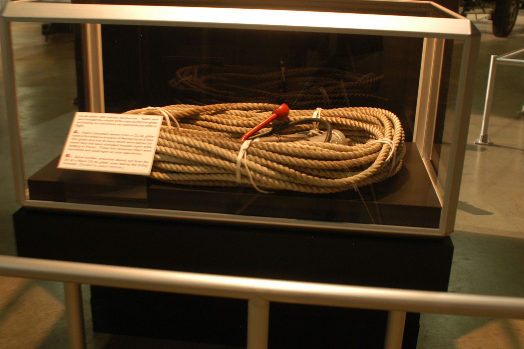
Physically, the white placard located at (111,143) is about 0.9 ft in length.
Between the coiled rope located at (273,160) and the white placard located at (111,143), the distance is 1.6 ft.
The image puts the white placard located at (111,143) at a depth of 7.4 ft.
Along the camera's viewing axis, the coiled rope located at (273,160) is 7.3 ft out.
